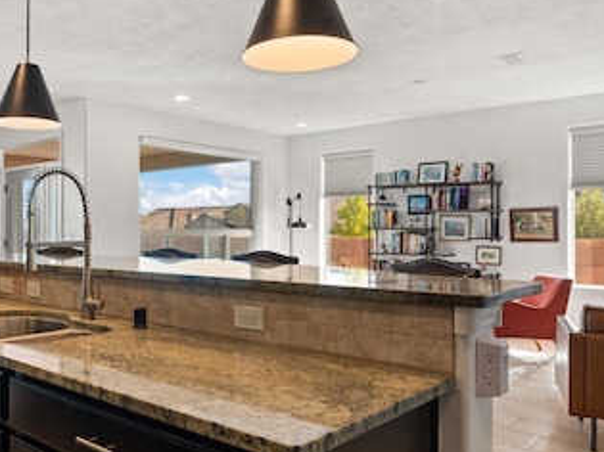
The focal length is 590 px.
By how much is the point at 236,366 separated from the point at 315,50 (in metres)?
1.08

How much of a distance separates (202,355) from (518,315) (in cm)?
515

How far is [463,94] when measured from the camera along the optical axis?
6.66 m

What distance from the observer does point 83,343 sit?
1818 mm

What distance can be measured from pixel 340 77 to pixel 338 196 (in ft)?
11.1

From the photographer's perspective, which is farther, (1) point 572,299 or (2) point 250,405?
(1) point 572,299

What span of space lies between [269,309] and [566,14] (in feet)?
11.1

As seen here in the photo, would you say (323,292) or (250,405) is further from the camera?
(323,292)

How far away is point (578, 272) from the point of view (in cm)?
718

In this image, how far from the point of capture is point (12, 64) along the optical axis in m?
4.65

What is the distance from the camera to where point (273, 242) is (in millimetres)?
8984

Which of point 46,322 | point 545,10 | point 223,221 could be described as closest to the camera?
point 46,322

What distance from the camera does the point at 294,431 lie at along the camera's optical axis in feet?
3.61

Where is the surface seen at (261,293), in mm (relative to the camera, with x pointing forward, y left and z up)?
(1933, 141, -221)

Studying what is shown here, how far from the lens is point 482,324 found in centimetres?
162

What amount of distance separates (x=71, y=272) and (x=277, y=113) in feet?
16.9

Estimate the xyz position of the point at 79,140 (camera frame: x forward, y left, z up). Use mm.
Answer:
(5985, 2372, 912)

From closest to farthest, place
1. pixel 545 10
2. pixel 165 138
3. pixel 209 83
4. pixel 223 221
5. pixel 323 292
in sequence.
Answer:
1. pixel 323 292
2. pixel 545 10
3. pixel 209 83
4. pixel 165 138
5. pixel 223 221

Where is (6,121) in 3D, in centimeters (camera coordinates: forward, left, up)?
(288, 155, 55)

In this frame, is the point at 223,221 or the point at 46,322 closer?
the point at 46,322

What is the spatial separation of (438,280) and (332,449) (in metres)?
0.93

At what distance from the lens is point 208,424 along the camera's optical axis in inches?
44.3

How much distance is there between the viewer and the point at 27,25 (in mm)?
3514
